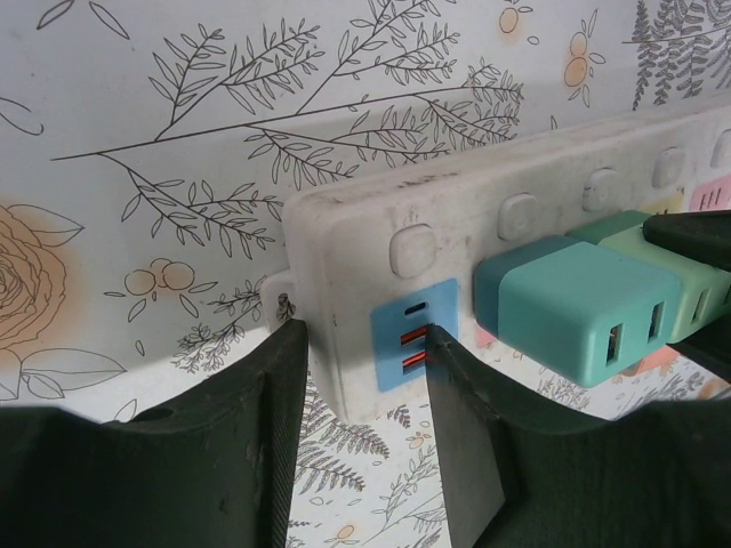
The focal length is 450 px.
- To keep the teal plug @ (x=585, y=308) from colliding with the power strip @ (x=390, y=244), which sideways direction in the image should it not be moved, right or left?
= left
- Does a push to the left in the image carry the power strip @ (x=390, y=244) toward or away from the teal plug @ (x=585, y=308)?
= away from
